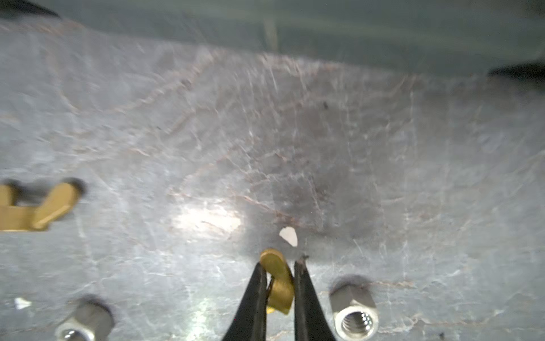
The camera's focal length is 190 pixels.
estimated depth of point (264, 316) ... 0.08 metres
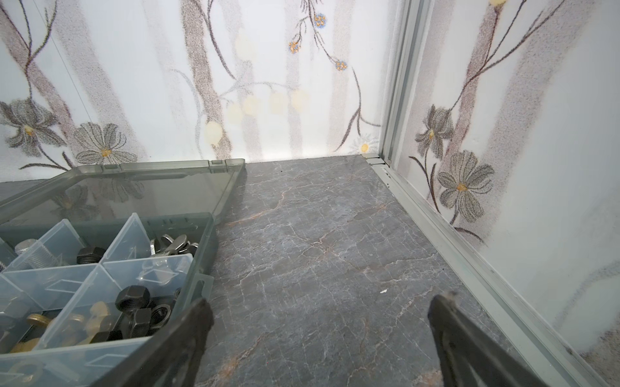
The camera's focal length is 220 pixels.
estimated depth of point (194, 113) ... 0.44 metres
